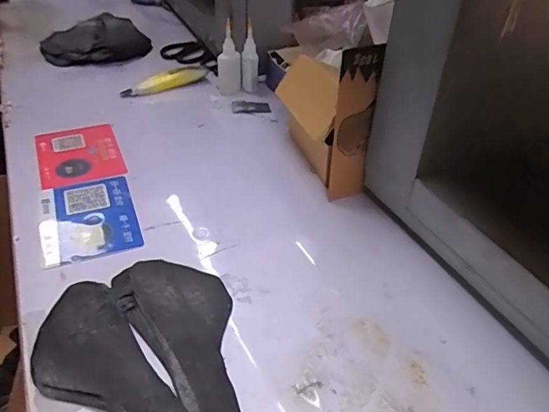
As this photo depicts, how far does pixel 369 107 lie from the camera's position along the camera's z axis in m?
0.612

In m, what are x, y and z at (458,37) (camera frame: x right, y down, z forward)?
(0.183, -0.167, 0.467)

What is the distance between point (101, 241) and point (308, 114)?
1.243 feet

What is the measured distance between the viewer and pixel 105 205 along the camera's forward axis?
0.647m

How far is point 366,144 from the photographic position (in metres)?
0.642

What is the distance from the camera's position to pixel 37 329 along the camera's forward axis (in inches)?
19.17

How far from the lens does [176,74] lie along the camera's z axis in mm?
942

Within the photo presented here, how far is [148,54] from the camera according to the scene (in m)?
1.076

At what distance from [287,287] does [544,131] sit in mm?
333

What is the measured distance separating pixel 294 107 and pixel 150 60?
461 millimetres

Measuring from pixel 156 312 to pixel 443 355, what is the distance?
303 millimetres

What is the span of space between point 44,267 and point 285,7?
2.084 feet

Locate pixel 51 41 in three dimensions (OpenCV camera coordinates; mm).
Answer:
(-559, -414, 1175)

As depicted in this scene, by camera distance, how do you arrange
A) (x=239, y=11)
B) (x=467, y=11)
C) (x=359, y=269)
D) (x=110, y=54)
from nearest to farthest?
(x=467, y=11), (x=359, y=269), (x=239, y=11), (x=110, y=54)

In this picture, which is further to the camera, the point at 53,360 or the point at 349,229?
the point at 349,229

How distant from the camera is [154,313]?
0.502 metres

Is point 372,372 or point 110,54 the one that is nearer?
point 372,372

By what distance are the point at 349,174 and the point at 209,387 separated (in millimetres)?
352

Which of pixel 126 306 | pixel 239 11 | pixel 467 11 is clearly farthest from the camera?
pixel 239 11

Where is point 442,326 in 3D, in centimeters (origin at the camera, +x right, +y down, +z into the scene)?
(18.3, 13.1, 51.0)

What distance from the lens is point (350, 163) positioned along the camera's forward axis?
652 millimetres

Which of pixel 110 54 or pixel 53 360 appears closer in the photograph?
pixel 53 360

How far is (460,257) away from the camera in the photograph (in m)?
0.527
